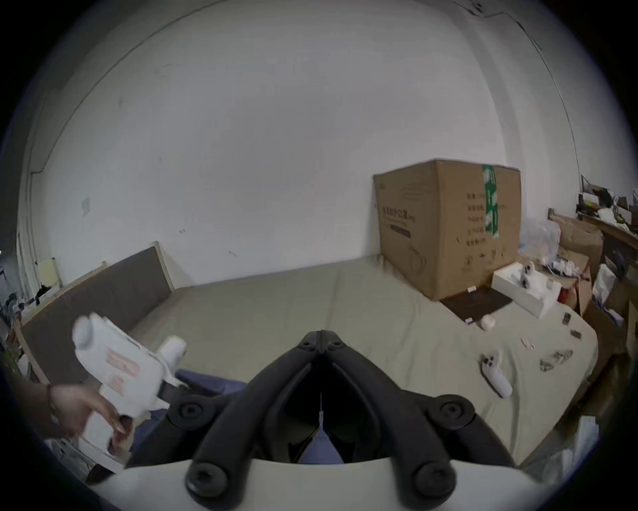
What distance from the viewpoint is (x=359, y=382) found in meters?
0.062

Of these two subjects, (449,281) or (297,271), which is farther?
(297,271)

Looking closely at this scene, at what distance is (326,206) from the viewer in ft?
3.506

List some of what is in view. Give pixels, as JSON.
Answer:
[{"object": "grey padded headboard", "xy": [87, 301]}, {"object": "white tray", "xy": [524, 286]}]

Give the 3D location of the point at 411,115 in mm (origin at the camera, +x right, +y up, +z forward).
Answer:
(594, 902, 900)

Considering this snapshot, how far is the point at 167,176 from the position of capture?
92.3 centimetres

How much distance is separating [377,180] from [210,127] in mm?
1077

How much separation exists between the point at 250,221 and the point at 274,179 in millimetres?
282

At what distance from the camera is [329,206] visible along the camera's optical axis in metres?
1.068

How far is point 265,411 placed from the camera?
1.84 inches

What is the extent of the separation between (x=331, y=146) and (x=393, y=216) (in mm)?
534

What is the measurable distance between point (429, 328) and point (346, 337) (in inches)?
9.96

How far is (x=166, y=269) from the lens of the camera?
3.581ft

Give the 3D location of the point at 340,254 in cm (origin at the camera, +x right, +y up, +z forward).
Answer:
(13.5, 0.7, 115.8)

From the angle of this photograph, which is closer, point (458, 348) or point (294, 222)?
point (458, 348)

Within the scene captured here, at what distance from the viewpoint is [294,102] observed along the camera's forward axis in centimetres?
86.6

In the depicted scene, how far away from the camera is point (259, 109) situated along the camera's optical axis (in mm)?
862

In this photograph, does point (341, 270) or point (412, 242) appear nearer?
point (412, 242)
